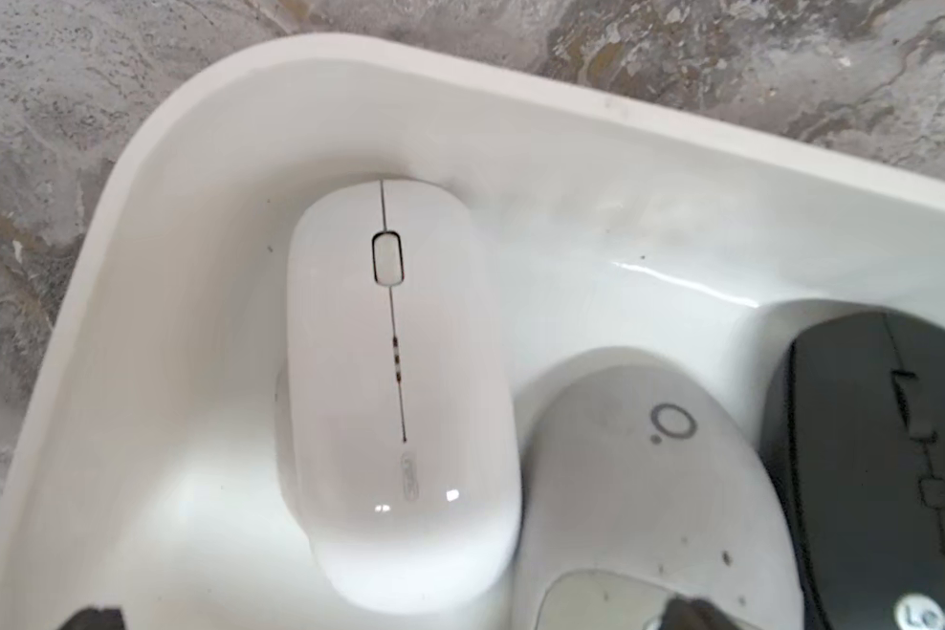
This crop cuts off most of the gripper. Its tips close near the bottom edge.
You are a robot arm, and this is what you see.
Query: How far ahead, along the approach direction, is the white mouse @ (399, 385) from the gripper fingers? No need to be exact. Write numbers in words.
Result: six centimetres
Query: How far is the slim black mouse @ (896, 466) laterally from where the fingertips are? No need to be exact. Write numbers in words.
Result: right by twelve centimetres
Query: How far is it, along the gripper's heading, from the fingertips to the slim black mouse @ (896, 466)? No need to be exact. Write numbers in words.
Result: five centimetres
